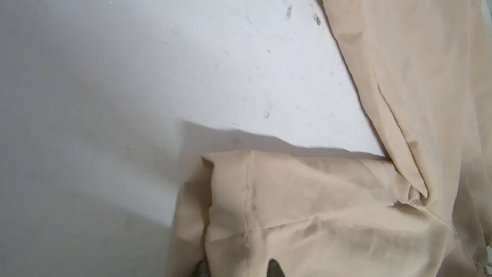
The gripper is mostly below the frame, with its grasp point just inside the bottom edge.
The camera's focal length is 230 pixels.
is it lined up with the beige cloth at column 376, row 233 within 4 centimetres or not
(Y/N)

N.

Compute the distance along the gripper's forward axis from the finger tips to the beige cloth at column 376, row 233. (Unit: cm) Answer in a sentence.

The fingertips would draw level with the beige cloth at column 376, row 233 after a forward move of 5.0 centimetres.

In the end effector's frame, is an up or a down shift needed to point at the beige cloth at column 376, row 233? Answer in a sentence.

In gripper coordinates, pointing straight at the beige cloth at column 376, row 233 requires the gripper to move down.

